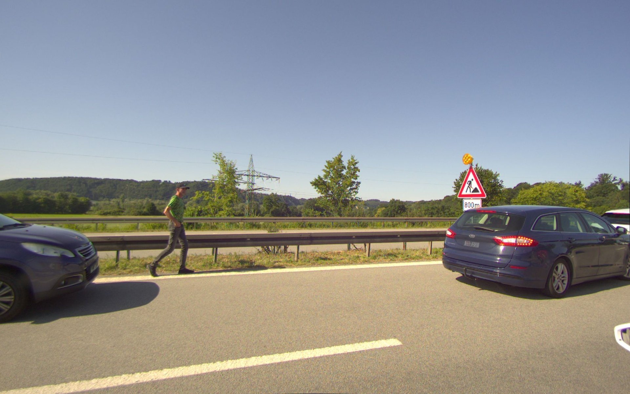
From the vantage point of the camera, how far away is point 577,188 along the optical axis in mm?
40035

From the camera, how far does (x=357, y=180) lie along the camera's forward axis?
1168 inches

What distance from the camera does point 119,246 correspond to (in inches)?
259

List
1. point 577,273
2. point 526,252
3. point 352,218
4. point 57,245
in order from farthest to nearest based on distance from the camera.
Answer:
point 352,218 → point 577,273 → point 526,252 → point 57,245

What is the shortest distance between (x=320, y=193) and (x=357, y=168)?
4127mm

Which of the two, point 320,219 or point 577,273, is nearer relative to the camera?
point 577,273

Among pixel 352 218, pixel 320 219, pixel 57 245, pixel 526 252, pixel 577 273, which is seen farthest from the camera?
pixel 320 219

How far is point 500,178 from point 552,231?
3828 cm

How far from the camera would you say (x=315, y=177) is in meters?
29.1

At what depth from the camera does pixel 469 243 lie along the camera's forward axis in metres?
5.87

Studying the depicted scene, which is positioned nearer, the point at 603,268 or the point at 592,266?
the point at 592,266

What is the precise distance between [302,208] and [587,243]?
84.3 feet

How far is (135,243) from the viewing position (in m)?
6.62

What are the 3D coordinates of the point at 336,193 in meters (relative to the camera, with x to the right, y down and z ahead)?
(1.70, -0.53, 28.90)

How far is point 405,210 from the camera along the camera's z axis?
29.2 m

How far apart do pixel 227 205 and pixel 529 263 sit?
67.4 ft

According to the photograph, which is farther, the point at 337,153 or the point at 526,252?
the point at 337,153

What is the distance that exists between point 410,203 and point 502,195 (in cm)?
1718

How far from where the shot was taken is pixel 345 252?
348 inches

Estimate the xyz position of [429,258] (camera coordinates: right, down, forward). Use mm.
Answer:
(2864, 1455, 8234)

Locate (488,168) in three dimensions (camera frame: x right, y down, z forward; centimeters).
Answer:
(2060, -352, 3899)

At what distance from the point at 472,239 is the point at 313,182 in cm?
2381

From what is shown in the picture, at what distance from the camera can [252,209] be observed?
2363 cm
